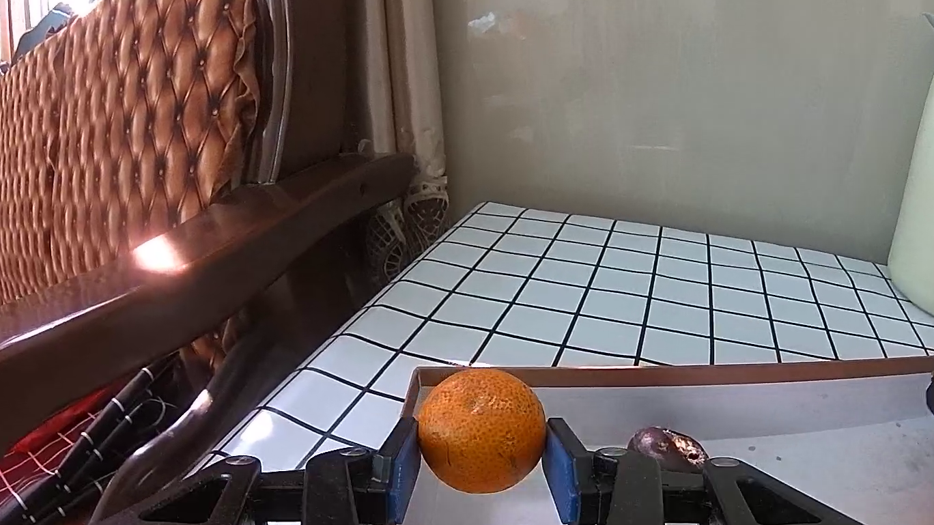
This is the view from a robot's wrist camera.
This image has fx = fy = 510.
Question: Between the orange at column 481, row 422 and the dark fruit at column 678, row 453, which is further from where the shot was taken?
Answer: the dark fruit

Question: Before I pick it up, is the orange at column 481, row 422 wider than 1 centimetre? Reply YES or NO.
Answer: YES

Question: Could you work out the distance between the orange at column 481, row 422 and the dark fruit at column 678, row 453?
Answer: 4.2 inches

